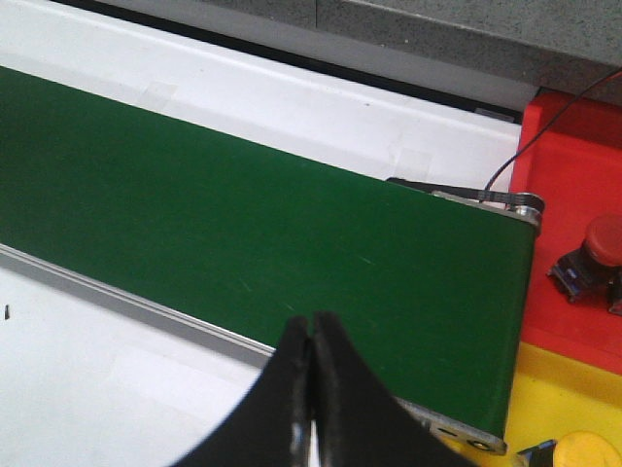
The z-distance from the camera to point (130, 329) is 38cm.
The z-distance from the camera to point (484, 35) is 41cm.
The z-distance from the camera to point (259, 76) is 52cm.
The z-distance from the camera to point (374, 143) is 47cm.
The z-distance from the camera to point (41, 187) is 36cm.
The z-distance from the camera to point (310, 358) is 9cm.
